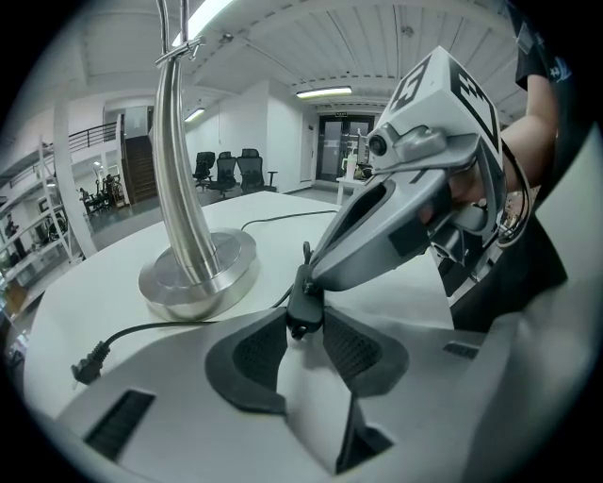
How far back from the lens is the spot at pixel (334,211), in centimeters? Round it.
40 cm or so.

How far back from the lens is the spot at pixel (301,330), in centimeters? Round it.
9 cm or so.

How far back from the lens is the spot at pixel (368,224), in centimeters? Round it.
7 cm or so.

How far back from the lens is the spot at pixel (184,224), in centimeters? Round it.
11 cm or so.

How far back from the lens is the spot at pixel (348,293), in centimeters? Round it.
15 cm or so.

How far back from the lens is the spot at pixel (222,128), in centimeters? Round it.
303 cm or so.

